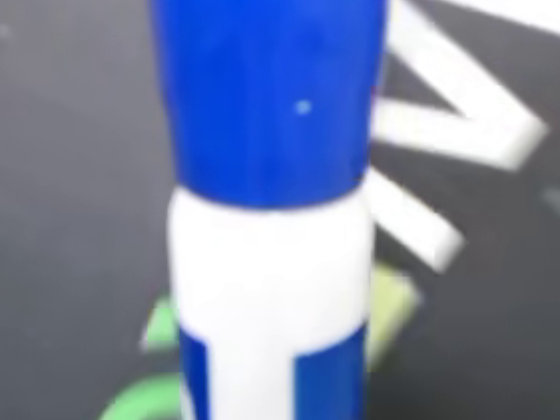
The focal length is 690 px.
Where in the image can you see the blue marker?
[266,204]

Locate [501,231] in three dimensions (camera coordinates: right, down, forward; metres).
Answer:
(0.039, 0.004, 0.122)

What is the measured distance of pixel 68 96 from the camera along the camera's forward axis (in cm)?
11.7

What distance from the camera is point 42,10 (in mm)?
110

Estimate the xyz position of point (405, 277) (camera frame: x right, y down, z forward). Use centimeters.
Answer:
(2.3, 1.3, 12.8)

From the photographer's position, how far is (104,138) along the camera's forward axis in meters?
0.120

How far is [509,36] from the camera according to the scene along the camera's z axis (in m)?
0.106

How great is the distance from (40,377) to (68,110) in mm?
61

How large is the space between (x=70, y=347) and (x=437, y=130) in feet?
0.278

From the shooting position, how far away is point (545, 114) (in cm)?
11.2

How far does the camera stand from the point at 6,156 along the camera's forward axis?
12.3cm

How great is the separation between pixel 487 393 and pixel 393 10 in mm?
79

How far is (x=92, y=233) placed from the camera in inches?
5.10

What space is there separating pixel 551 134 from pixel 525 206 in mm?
14

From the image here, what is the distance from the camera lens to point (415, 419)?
0.143 m
